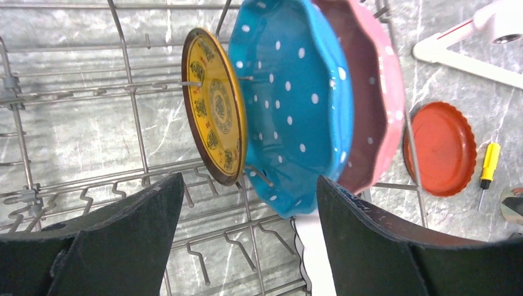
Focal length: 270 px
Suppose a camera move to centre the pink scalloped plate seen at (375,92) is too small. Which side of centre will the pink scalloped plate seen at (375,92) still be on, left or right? right
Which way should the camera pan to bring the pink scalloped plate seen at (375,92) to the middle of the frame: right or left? right
